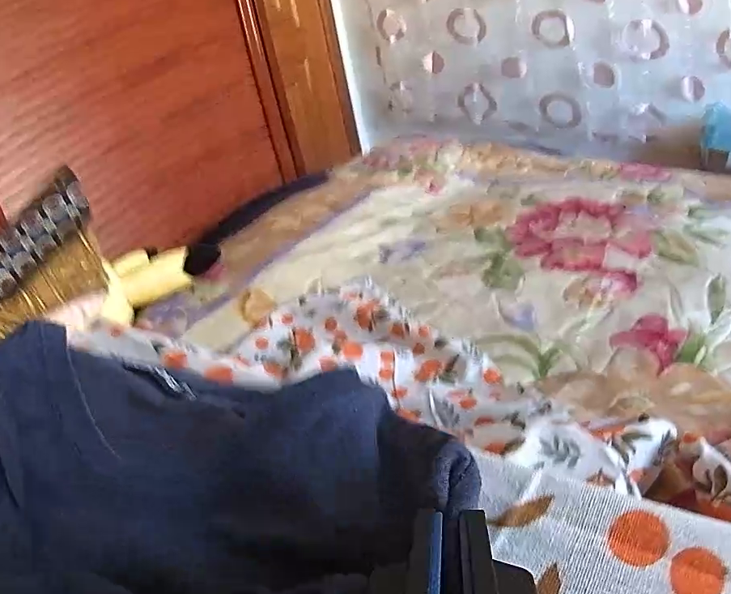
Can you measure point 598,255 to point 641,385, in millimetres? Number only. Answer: 296
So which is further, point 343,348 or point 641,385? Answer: point 343,348
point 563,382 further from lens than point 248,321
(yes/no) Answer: No
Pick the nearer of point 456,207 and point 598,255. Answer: point 598,255
